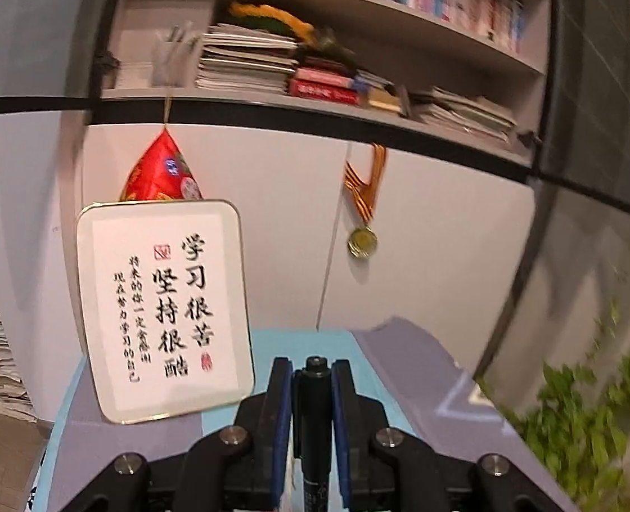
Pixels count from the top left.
Input: the depth at pixel (x=44, y=310)? A rough figure will do. Say it as you would aloud.
Output: fifty-six centimetres
Input: Guess how far the black marker pen near (x=316, y=477) is from the lens. A rough figure will do. Say it as you would aloud.
Output: eleven centimetres
Input: Could you check if pixel (x=318, y=238) is closer to the camera than 200 centimetres? Reply YES or NO.
Output: YES
